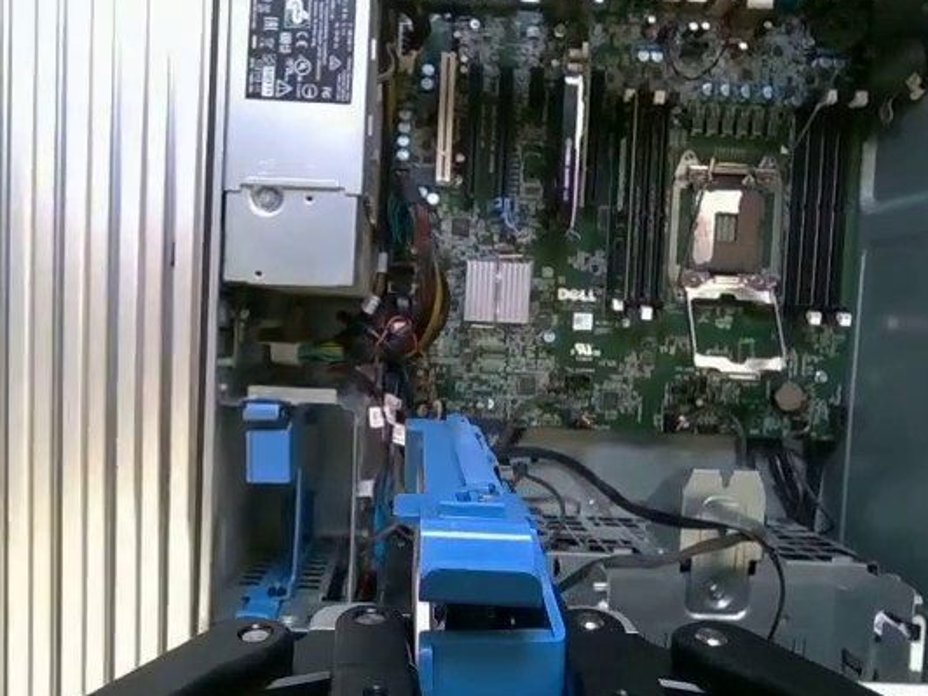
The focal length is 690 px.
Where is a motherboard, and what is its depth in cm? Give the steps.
Location: (635, 175)
Opposite edges: (612, 430), (632, 8)
Size in pixels = sqrt((632 - 612)^2 + (430 - 8)^2) = 422 px
True size ≈ 29.3 cm
Distance = focal length * true size / size in pixels = 690 * 29.3 / 422 = 47.9 cm
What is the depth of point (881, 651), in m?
0.370
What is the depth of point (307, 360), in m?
0.415
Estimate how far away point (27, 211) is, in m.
0.514
